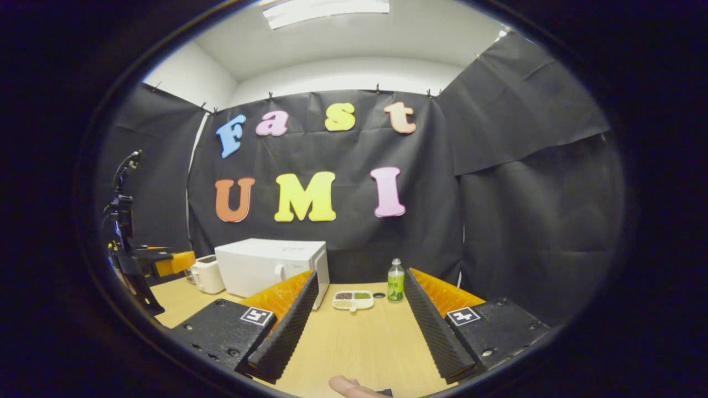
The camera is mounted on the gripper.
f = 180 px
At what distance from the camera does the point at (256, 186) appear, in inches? Its depth is about 36.8 inches.
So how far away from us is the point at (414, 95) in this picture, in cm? It's about 102.0 centimetres away.
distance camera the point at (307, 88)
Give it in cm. Maybe 108.2 centimetres.
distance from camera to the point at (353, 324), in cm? The depth is 42.6 centimetres.
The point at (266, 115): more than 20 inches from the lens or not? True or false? true
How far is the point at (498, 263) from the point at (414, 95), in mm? It comes to 1315 millimetres.
